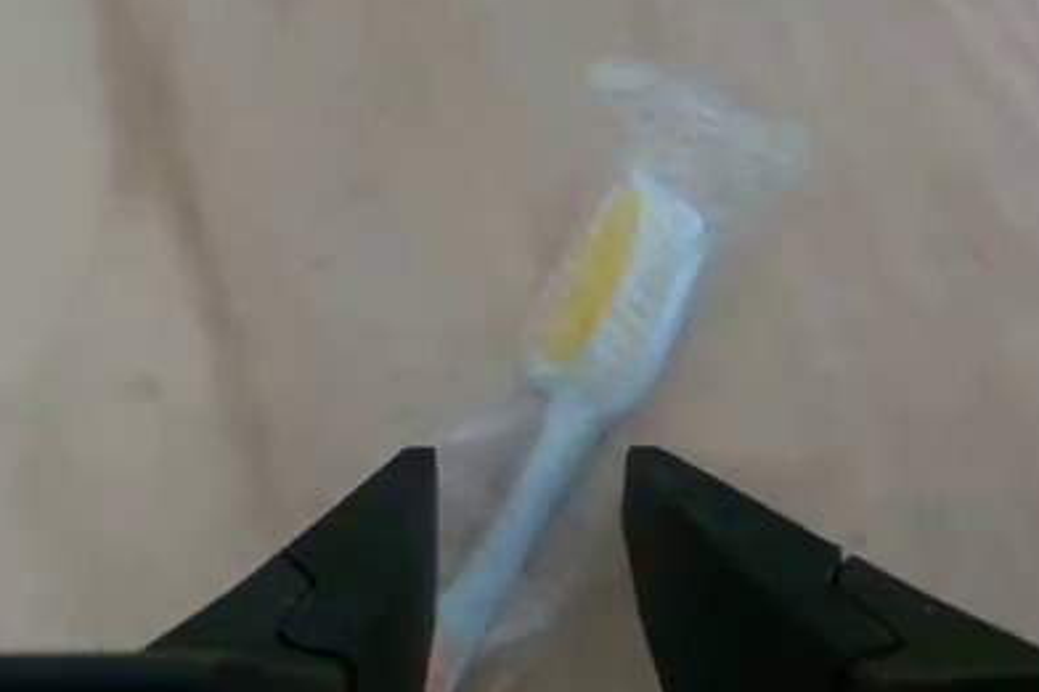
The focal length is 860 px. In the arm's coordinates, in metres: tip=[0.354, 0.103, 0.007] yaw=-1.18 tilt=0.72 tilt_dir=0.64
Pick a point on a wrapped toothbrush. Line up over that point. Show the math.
Wrapped toothbrush: at (589, 356)
Spot straight below the gripper: (540, 492)
Error right in the picture ≈ 0.008 m
Error up in the picture ≈ 0.019 m
Picture right, in the arm's axes = (cos(yaw), sin(yaw)) = (cos(-1.18), sin(-1.18)) = (0.381, -0.925)
Picture up, in the arm's axes = (-sin(yaw), cos(yaw)) = (0.925, 0.381)
Move = error right × picture right + error up × picture up = 0.008 × (0.381, -0.925) + 0.019 × (0.925, 0.381) = (0.021, 0.000) m
New position = tip + move = (0.354, 0.103) + (0.021, 0.000) = (0.375, 0.103) m
Distance to move = √(0.021² + 0.000²) = 0.021 m
Lined up already (within 0.02 m)? 0.021 ≥ 0.02, so no
